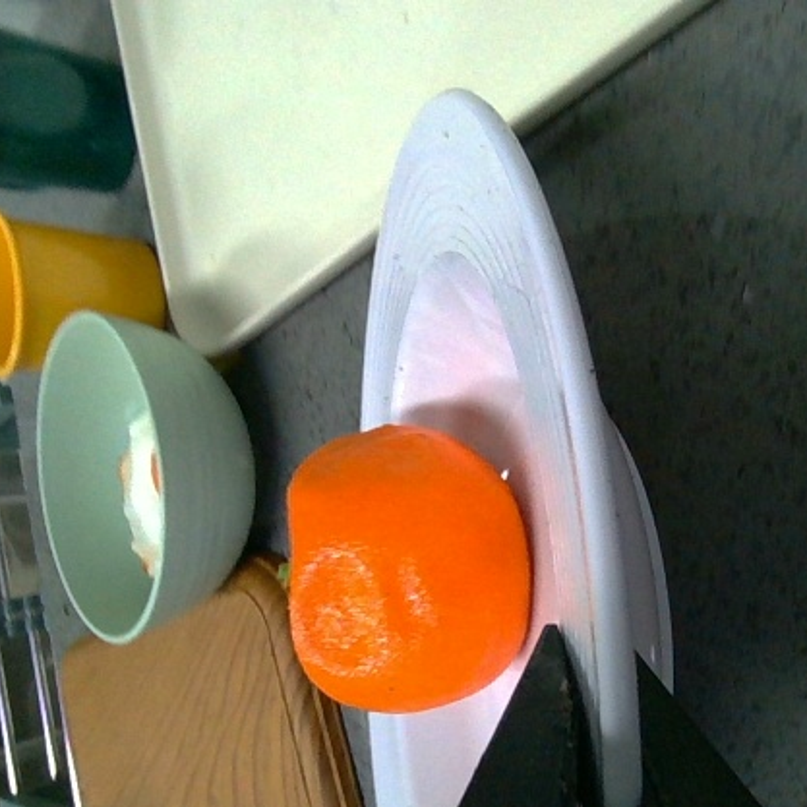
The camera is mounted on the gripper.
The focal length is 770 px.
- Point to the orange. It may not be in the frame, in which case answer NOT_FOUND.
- (411, 567)
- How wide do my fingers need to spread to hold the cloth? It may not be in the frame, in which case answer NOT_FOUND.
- NOT_FOUND
